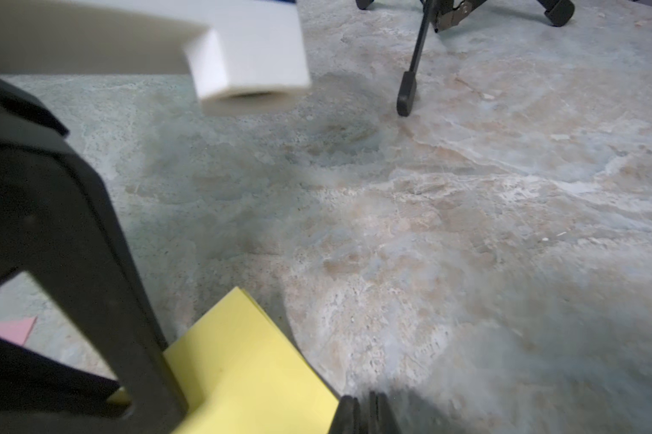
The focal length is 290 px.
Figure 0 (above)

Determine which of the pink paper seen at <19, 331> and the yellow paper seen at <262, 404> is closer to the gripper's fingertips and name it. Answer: the yellow paper
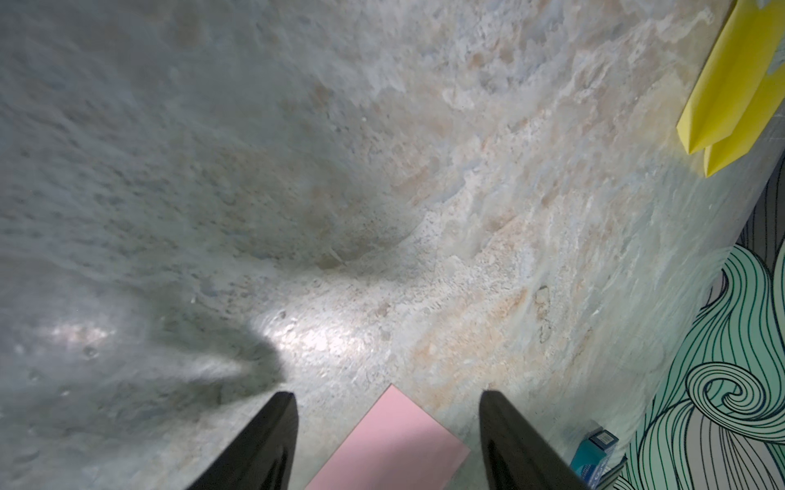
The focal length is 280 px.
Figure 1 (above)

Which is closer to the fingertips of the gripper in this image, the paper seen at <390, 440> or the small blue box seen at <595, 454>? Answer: the paper
